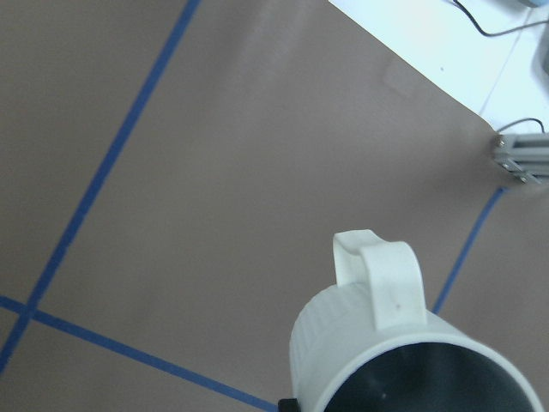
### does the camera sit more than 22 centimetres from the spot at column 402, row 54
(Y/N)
Y

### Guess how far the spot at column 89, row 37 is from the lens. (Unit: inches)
13.8 inches

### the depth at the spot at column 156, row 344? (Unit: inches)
15.5 inches

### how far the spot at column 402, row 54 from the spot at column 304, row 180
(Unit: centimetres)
18.0 centimetres

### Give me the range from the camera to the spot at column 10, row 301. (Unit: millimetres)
355 millimetres

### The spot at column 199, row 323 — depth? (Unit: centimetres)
40.5 centimetres

